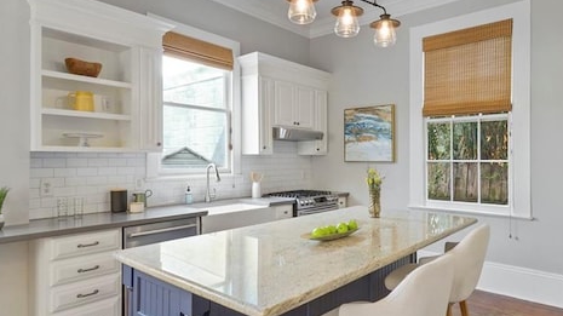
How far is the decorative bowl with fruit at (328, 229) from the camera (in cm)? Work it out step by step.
Opposite edges: (305, 237), (359, 226)
Physical size ~ 29.1 cm
Apparent size = sqrt((359 - 305)**2 + (237 - 226)**2) = 55 px
Focal length ~ 390 px
Distance from the camera = focal length * physical size / apparent size = 390 * 29.1 / 55 = 206.3 cm
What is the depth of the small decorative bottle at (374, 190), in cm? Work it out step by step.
Opposite edges: (374, 168), (374, 217)
Physical size ~ 34.7 cm
Apparent size = 217 - 168 = 49 px
Distance from the camera = focal length * physical size / apparent size = 390 * 34.7 / 49 = 276.2 cm
